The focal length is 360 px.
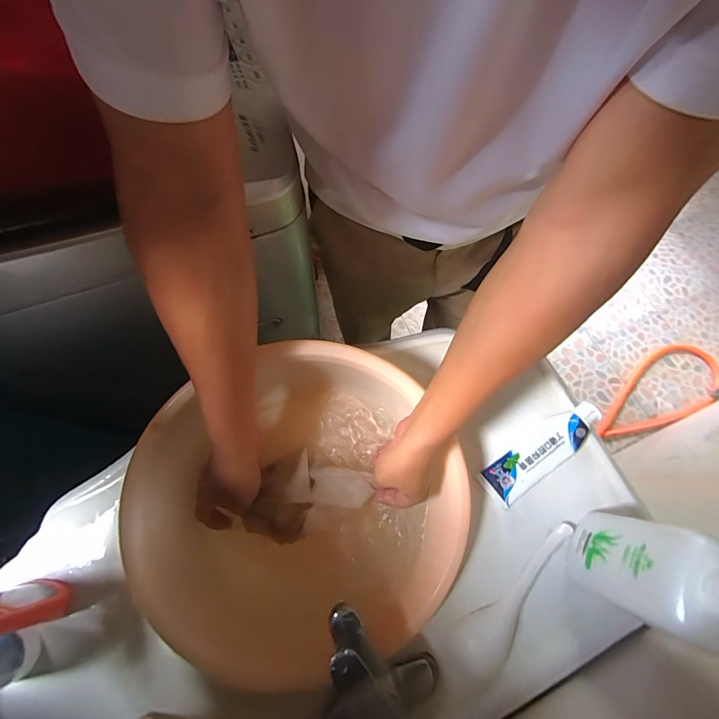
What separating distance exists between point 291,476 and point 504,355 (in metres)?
0.304

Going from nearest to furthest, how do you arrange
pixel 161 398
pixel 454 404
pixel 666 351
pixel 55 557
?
1. pixel 454 404
2. pixel 55 557
3. pixel 161 398
4. pixel 666 351

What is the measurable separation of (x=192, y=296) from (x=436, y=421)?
9.56 inches

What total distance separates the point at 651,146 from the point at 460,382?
0.664ft

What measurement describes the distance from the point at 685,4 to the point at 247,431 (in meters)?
0.405

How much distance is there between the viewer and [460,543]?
41.8 centimetres

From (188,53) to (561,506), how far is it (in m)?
0.564

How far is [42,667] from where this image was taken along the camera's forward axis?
40.3 cm

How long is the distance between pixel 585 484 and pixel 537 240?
37.0cm

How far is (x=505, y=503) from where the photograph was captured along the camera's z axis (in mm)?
464

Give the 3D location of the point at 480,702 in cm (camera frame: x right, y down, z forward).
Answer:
(12.9, 36.4, 38.8)

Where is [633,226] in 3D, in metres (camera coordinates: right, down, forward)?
(0.168, -0.082, 0.223)

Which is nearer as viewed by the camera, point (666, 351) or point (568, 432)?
point (568, 432)

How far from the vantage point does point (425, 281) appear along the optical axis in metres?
0.587

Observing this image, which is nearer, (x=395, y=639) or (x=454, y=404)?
(x=454, y=404)

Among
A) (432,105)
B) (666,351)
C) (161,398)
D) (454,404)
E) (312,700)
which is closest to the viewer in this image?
(432,105)

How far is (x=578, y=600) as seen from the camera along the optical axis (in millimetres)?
427

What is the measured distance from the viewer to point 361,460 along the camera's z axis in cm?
49.5

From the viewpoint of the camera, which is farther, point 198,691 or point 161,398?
point 161,398

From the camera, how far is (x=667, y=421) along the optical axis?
1.257 metres

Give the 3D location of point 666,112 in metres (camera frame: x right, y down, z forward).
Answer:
(0.154, -0.123, 0.182)

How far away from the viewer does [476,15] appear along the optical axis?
17.3 cm

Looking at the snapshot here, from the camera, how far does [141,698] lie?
401 mm
